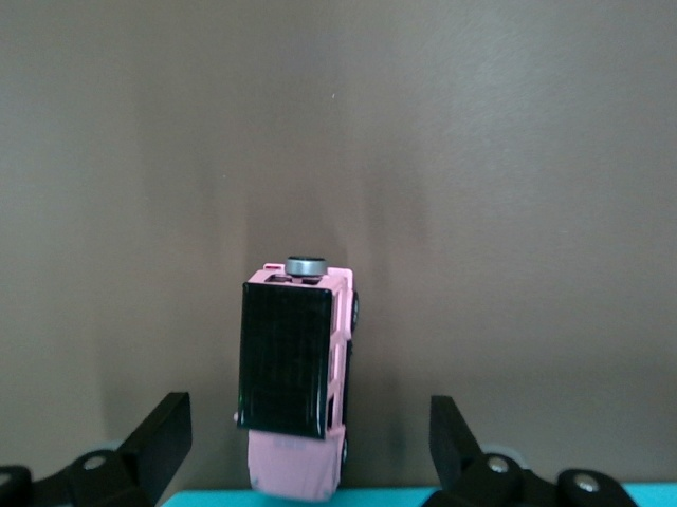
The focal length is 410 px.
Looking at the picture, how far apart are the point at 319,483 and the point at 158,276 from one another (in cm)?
14.8

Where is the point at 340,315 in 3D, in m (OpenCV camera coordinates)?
(0.000, 0.028, 0.187)

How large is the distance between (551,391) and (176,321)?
214mm

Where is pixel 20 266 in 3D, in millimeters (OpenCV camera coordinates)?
(-204, 7, 258)

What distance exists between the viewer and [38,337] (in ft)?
0.85

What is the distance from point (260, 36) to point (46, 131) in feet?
0.48

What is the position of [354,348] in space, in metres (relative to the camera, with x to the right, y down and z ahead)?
(0.008, 0.052, 0.229)

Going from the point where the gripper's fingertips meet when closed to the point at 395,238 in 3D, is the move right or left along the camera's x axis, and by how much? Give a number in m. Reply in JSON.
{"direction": "right", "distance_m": 0.040}

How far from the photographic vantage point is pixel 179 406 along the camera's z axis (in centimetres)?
14.0

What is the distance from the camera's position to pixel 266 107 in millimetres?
231

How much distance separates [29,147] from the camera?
253mm

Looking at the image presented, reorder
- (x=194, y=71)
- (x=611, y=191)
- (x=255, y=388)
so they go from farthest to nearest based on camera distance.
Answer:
(x=194, y=71), (x=611, y=191), (x=255, y=388)

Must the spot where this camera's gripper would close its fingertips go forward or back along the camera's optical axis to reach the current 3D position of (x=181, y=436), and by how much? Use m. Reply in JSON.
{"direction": "back", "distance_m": 0.022}

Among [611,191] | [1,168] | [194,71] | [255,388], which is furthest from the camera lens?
[1,168]

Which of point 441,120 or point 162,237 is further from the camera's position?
point 162,237

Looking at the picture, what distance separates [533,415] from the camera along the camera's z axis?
0.704 ft

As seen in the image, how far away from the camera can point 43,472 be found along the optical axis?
0.26m

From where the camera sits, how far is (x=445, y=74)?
0.708 ft

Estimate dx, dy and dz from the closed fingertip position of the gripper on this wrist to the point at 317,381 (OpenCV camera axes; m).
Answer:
(0.001, -0.006, 0.008)

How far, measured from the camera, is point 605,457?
208 millimetres

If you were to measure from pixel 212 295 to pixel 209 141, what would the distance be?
90 millimetres

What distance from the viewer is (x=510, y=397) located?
217mm

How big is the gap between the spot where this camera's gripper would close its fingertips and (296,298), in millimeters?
43

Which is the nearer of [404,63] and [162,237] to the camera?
[404,63]

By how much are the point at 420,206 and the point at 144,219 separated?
162 mm

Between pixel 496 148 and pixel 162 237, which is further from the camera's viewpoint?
pixel 162 237

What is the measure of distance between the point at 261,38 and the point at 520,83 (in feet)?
0.47
